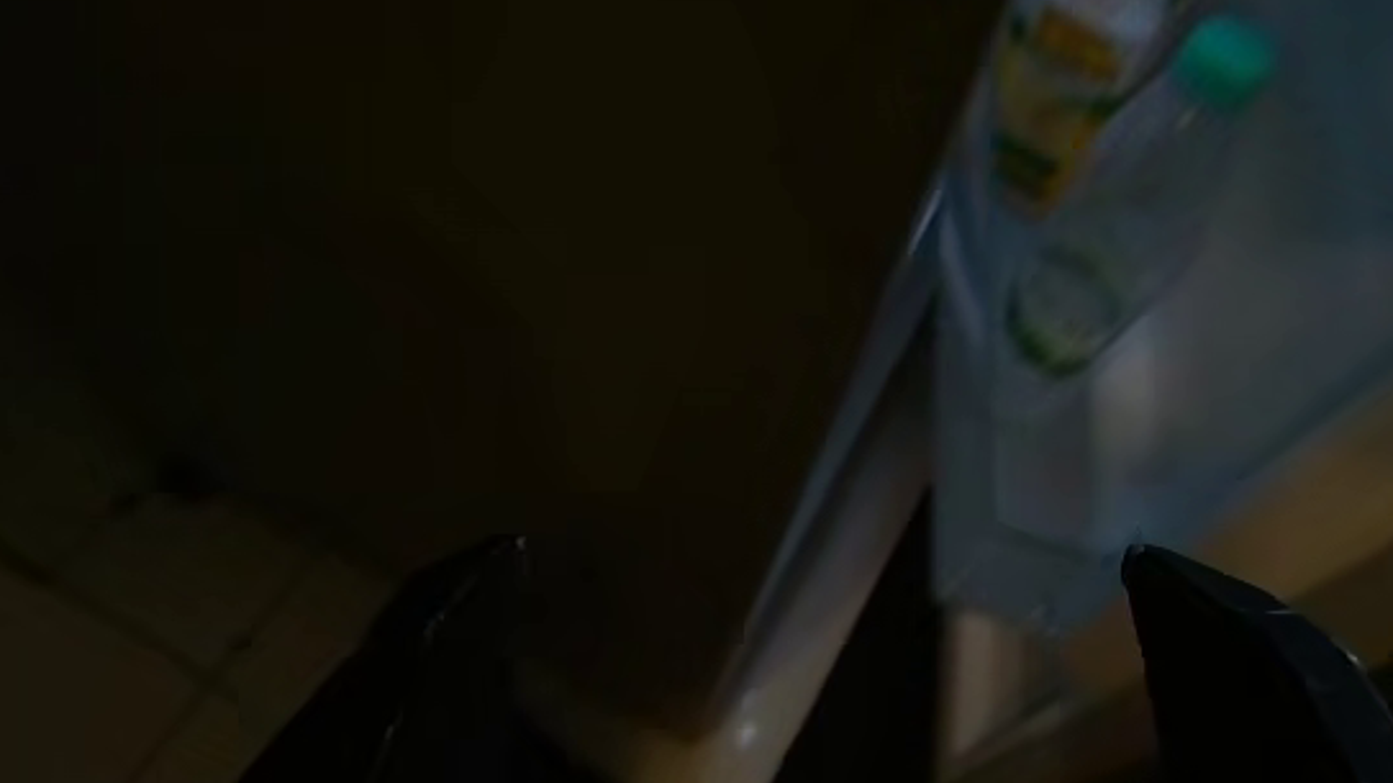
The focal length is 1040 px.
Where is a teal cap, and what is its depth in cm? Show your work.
Position in the image: (1224, 60)
Edge pixels: (1200, 99), (1250, 24)
Span in the image = √((1250 − 1200)² + (99 − 24)²) = 90 px
True span ≈ 2.7 cm
Distance from the camera = focal length × true span / span in the image = 1040 × 2.7 / 90 = 31.2 cm
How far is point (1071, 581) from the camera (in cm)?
39.6
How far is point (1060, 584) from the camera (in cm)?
39.9
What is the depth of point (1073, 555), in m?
0.386
